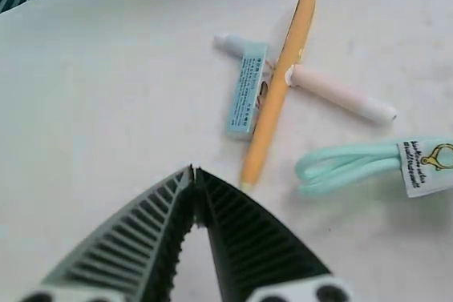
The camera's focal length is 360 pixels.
For a two-finger grasp, how wide is the blue eraser at <252, 86>?
A: 31 millimeters
B: 18 millimeters
B: 18 millimeters
What distance separates the blue eraser at <252, 86> from the camera?
A: 433 millimeters
B: 210 millimeters
B: 210 millimeters
Along the viewing direction, how far away is the white tag at <435, 166>?
A: 374 millimeters
B: 140 millimeters
C: 612 millimeters
D: 229 millimeters
B: 140 millimeters
